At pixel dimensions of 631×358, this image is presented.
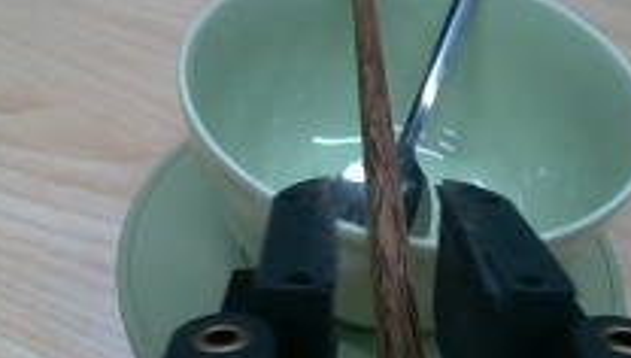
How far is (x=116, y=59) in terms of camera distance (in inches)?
11.31

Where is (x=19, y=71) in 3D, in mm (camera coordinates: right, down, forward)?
(-122, -44, 277)

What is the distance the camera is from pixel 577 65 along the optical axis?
194 millimetres

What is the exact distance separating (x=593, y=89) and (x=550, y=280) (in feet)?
0.431

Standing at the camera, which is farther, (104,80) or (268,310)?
(104,80)

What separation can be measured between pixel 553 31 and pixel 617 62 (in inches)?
1.01

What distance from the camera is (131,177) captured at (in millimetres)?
236

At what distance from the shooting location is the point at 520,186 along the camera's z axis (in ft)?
0.707

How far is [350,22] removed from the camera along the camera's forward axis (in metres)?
0.220

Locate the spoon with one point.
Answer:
(450,19)

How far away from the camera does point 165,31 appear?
306mm

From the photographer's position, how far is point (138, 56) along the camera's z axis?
29.0 cm

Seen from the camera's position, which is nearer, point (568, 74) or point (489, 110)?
point (568, 74)

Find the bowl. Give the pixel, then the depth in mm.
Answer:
(541, 110), 208 mm

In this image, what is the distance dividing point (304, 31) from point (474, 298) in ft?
0.490

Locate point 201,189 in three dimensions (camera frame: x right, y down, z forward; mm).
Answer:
(-39, 4, 227)

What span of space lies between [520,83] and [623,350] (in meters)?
0.157

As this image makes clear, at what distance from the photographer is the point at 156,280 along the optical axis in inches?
7.84

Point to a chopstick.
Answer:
[380, 183]
